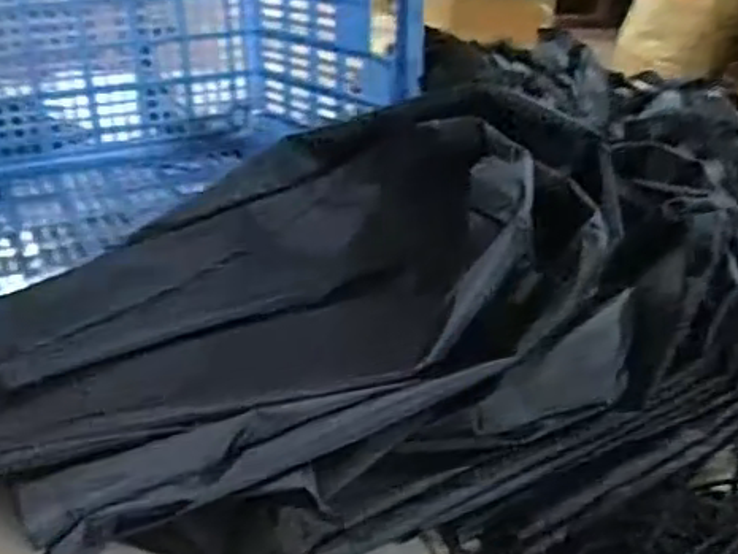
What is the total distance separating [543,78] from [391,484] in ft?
2.144

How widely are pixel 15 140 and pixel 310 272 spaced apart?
45.0cm

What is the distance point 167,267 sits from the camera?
0.673 metres

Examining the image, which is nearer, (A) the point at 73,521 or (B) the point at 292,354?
(A) the point at 73,521

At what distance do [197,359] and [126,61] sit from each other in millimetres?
476

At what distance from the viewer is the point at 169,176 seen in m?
0.961

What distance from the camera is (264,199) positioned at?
71.1 cm

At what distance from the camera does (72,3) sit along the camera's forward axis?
906 millimetres

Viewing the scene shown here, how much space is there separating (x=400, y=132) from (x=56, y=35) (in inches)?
16.85

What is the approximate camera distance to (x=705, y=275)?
0.643 m

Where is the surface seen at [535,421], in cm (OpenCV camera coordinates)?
(10.4, 9.1, 55.4)

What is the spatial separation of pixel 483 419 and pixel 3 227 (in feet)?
1.755

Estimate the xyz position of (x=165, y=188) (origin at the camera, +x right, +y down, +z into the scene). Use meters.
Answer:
(-0.217, -0.092, 0.946)

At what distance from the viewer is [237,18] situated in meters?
0.981

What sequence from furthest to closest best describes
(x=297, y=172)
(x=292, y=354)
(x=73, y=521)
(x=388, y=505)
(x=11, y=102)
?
(x=11, y=102)
(x=297, y=172)
(x=292, y=354)
(x=388, y=505)
(x=73, y=521)

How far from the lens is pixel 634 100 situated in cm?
95.7

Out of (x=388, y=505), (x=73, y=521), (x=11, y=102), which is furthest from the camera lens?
(x=11, y=102)

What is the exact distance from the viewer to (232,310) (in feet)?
2.059

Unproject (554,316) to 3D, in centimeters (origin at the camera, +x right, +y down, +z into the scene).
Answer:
(11.4, 2.6, 55.3)

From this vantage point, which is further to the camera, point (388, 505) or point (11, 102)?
point (11, 102)

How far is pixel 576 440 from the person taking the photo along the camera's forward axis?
570 millimetres

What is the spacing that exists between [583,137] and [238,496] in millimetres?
375
